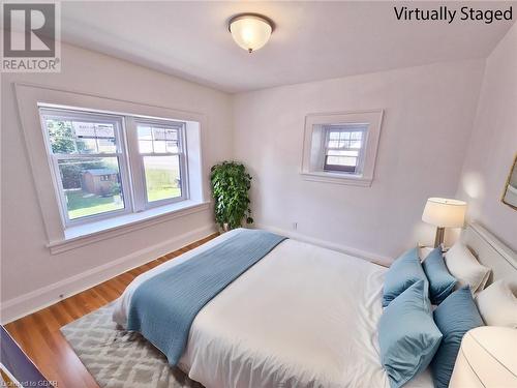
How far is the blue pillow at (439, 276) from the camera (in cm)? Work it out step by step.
Edge pixels: (433, 248), (444, 299)
Actual size ≈ 30.4 cm
Apparent size = √((444 - 433)² + (299 - 248)²) = 52 px
Focal length ≈ 210 px
Distance = focal length · actual size / apparent size = 210 · 30.4 / 52 = 122.8 cm
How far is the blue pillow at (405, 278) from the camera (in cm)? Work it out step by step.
Edge pixels: (418, 248), (383, 306)
Actual size ≈ 44.2 cm
Apparent size = √((418 - 383)² + (306 - 248)²) = 68 px
Distance = focal length · actual size / apparent size = 210 · 44.2 / 68 = 136.5 cm
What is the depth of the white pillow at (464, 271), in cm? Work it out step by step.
Edge pixels: (446, 250), (484, 287)
Actual size ≈ 30.5 cm
Apparent size = √((484 - 446)² + (287 - 250)²) = 53 px
Distance = focal length · actual size / apparent size = 210 · 30.5 / 53 = 120.8 cm
